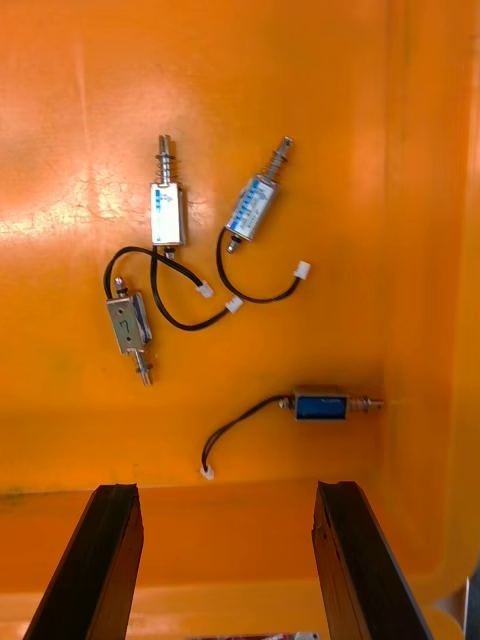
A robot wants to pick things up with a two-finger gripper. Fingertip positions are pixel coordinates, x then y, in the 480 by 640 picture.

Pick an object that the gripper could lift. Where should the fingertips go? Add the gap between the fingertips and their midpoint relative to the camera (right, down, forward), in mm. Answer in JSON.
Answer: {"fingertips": [[135, 216], [206, 215]], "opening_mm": 36, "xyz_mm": [-30, -48, 201]}

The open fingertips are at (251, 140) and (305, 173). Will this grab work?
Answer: Yes

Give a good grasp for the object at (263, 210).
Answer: [[230, 170], [293, 205]]

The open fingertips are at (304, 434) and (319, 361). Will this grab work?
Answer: Yes

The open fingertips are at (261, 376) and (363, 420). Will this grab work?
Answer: No

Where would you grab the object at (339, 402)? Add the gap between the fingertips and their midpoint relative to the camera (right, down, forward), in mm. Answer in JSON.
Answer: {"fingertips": [[308, 429], [313, 367]], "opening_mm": 38, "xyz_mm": [45, 50, 222]}

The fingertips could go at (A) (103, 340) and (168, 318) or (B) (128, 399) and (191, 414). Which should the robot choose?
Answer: A

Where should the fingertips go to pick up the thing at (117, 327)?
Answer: [[103, 340], [170, 325]]

